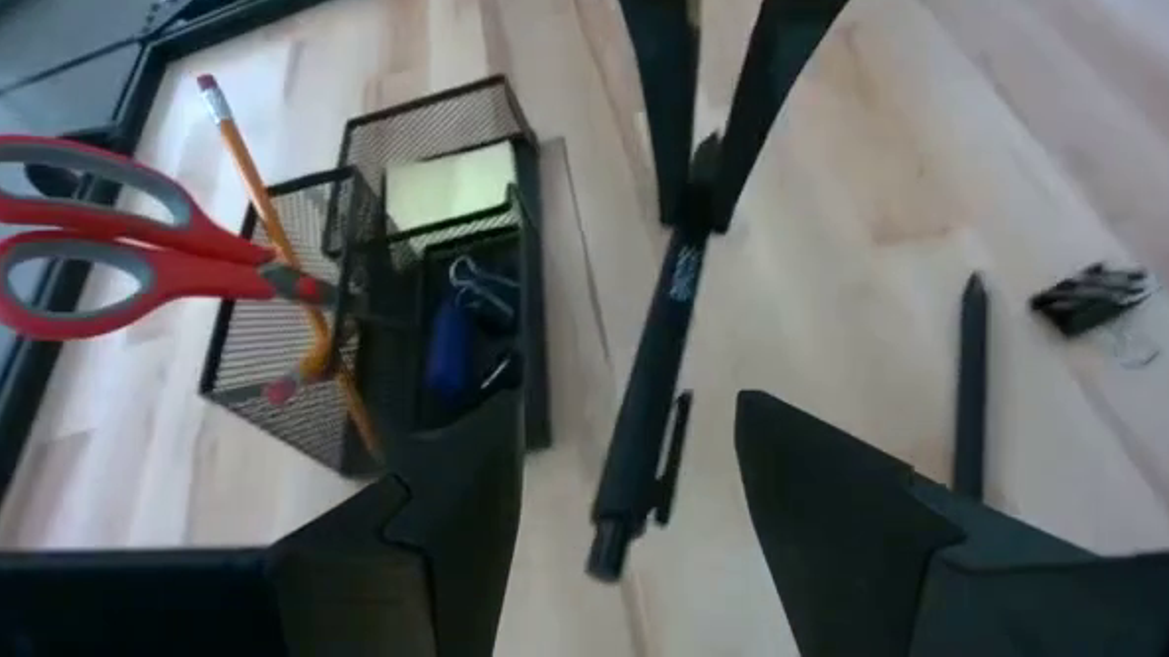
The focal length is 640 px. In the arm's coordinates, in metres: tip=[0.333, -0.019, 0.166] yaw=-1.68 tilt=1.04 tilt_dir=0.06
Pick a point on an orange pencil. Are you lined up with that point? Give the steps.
Orange pencil: pixel (351, 397)
Spot straight below the gripper: (642, 442)
Gap right in the image ≈ -0.147 m
Gap up in the image ≈ 0.094 m
Image right, in the arm's axes = (cos(yaw), sin(yaw)) = (cos(-1.68), sin(-1.68)) = (-0.109, -0.994)
Image up, in the arm's axes = (-sin(yaw), cos(yaw)) = (0.994, -0.109)
Move = gap right × image right + gap up × image up = -0.147 × (-0.109, -0.994) + 0.094 × (0.994, -0.109) = (0.109, 0.136) m
Target = tip + move = (0.333, -0.019) + (0.109, 0.136) = (0.442, 0.117) m
Distance to move = √(0.109² + 0.136²) = 0.174 m
Lined up (within 0.02 m)? 0.174 ≥ 0.02, so no
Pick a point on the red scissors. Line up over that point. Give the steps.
Red scissors: pixel (188, 261)
Spot straight below the gripper: (642, 442)
Gap right in the image ≈ -0.165 m
Gap up in the image ≈ 0.105 m
Image right, in the arm's axes = (cos(yaw), sin(yaw)) = (cos(-1.68), sin(-1.68)) = (-0.109, -0.994)
Image up, in the arm's axes = (-sin(yaw), cos(yaw)) = (0.994, -0.109)
Move = gap right × image right + gap up × image up = -0.165 × (-0.109, -0.994) + 0.105 × (0.994, -0.109) = (0.122, 0.153) m
Target = tip + move = (0.333, -0.019) + (0.122, 0.153) = (0.455, 0.134) m
Distance to move = √(0.122² + 0.153²) = 0.196 m
Lined up before moving (within 0.02 m)? 0.196 ≥ 0.02, so no
